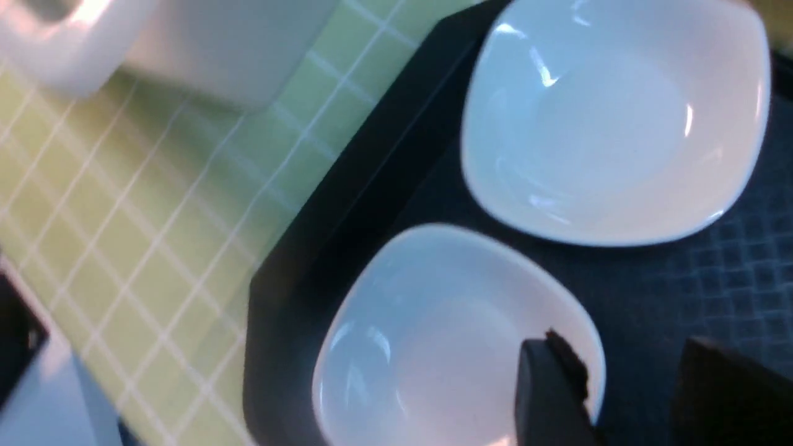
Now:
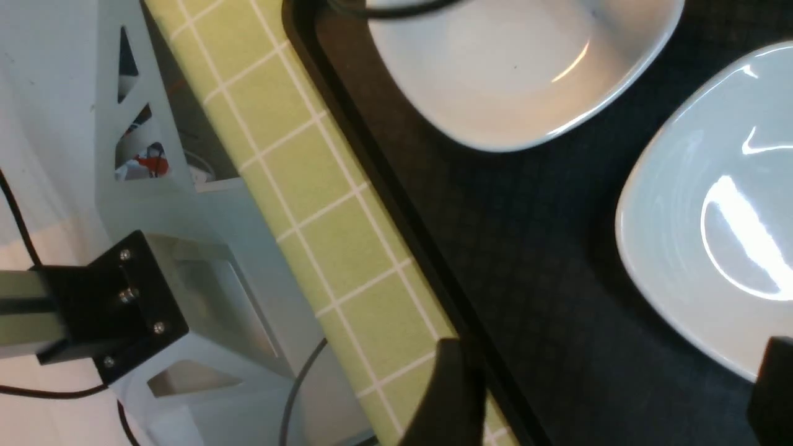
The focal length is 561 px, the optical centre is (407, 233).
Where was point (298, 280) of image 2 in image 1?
out of view
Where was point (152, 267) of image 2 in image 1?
out of view
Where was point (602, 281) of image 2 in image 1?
out of view
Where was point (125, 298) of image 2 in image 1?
out of view
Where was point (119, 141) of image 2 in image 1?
out of view
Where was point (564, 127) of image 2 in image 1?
out of view
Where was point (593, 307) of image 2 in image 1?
out of view
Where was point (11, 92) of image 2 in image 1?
out of view
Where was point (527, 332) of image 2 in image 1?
out of view
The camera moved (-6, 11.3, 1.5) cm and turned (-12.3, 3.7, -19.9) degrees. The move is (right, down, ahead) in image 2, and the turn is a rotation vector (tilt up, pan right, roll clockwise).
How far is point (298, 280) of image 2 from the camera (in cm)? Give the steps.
Same point in image 1: out of view, so can't triangulate
Depth ≈ 31.2 cm
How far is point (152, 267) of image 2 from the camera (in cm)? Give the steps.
Same point in image 1: out of view, so can't triangulate
Depth ≈ 34.6 cm
